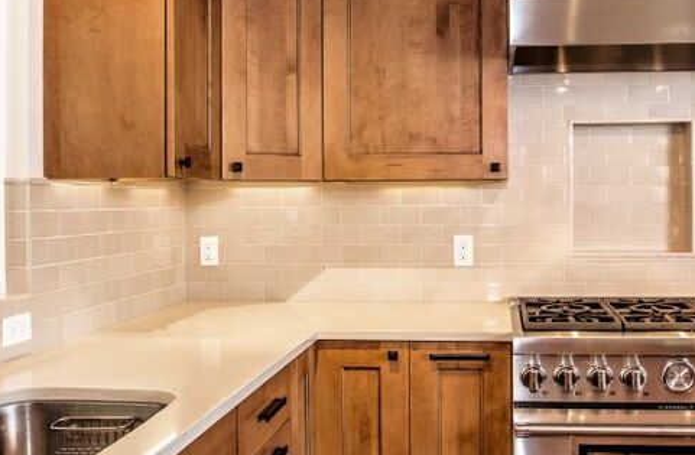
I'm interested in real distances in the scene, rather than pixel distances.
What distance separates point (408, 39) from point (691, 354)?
1.35m

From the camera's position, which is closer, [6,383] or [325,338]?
[6,383]

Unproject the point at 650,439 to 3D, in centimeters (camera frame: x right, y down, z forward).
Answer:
(89, 62, 233)

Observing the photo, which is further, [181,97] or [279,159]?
[279,159]

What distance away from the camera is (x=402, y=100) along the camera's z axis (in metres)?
2.76

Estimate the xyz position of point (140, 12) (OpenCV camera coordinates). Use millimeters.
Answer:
(-554, -580, 2210)

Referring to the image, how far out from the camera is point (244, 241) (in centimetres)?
321

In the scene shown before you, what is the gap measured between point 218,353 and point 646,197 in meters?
1.80

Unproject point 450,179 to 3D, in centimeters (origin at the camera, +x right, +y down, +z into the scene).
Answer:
(35, -16, 277)

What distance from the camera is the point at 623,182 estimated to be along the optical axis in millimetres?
3047

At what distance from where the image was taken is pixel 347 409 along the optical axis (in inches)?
99.8

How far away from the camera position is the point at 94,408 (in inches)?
67.3

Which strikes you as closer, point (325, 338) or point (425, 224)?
point (325, 338)

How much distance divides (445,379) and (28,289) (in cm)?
122

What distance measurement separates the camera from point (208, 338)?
91.4 inches

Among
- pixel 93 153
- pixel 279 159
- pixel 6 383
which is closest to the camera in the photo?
pixel 6 383

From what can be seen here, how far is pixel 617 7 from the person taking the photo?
245cm

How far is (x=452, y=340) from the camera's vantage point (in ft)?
8.15

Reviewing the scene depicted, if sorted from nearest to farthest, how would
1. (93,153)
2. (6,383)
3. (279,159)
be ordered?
(6,383), (93,153), (279,159)

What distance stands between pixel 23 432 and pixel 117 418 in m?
0.20

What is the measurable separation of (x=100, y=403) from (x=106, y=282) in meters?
0.90

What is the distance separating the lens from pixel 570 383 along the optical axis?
7.81 feet

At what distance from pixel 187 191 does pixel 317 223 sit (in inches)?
21.0
